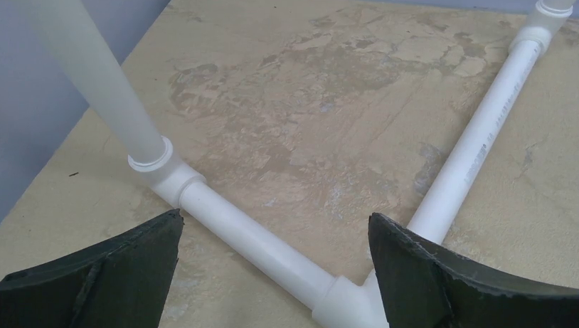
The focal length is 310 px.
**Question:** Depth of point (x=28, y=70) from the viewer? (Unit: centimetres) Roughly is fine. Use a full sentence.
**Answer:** The camera is separated from point (x=28, y=70) by 28 centimetres.

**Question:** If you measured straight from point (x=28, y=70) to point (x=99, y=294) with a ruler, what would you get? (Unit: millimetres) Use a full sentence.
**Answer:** The distance from point (x=28, y=70) to point (x=99, y=294) is 303 millimetres.

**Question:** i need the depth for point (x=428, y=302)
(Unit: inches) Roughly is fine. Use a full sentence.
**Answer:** The camera is separated from point (x=428, y=302) by 3 inches.

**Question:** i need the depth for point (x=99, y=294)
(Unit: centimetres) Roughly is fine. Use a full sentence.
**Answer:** Point (x=99, y=294) is at a depth of 8 centimetres.

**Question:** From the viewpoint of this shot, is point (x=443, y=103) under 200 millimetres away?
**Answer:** No

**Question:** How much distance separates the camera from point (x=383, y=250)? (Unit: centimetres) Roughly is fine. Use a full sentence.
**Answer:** The estimated depth of point (x=383, y=250) from the camera is 13 centimetres.

